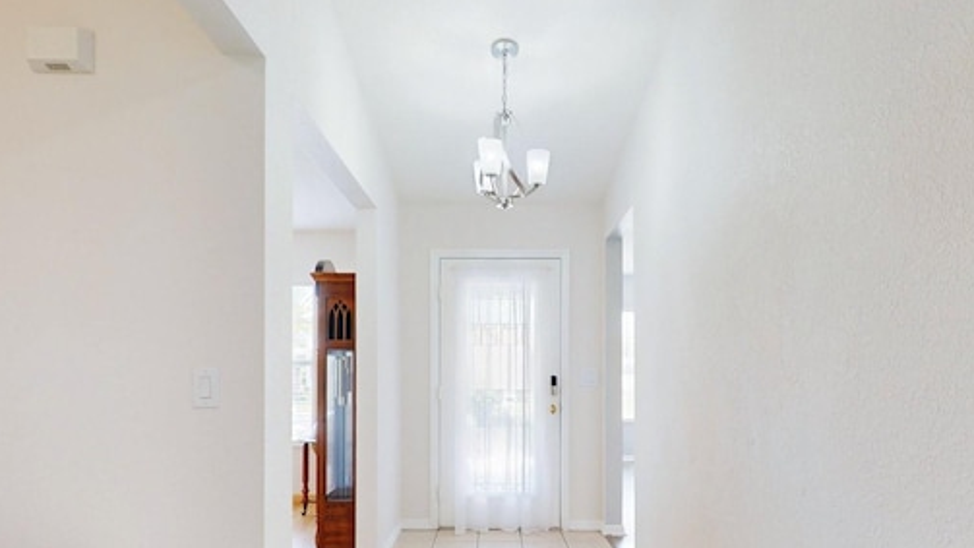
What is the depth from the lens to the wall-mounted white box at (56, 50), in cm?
180.2
